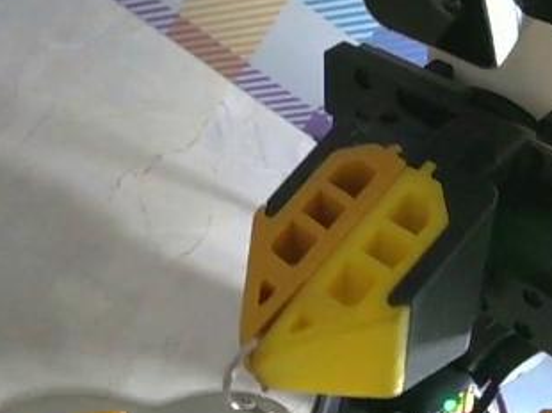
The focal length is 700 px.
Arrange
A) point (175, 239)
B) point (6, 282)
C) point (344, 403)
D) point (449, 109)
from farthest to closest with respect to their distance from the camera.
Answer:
point (175, 239) > point (344, 403) > point (6, 282) > point (449, 109)

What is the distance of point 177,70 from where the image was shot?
0.624m

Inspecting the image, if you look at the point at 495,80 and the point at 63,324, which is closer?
the point at 495,80

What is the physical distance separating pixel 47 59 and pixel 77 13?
0.278ft

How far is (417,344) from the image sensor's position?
0.169 m

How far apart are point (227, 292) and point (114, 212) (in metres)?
0.090

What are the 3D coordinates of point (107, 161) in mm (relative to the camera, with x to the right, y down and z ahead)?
(-116, -32, 493)

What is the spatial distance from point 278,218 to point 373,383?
48mm

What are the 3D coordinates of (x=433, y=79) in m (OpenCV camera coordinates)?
(0.045, -0.037, 0.198)

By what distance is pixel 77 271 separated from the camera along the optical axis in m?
0.414

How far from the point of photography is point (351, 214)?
175 mm

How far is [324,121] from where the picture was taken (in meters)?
0.749

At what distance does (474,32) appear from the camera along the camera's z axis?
0.512 feet

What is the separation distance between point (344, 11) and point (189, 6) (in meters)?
0.162

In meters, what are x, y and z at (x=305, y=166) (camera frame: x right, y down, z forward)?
(0.008, -0.011, 0.188)

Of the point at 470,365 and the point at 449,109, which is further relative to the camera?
the point at 470,365

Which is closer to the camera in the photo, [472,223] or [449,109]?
[472,223]

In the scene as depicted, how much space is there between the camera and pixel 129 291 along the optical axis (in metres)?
0.425

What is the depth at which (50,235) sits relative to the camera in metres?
0.423

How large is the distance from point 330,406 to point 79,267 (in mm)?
175

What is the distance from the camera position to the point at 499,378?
1.299 feet

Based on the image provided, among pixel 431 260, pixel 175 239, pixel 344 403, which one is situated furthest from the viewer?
pixel 175 239
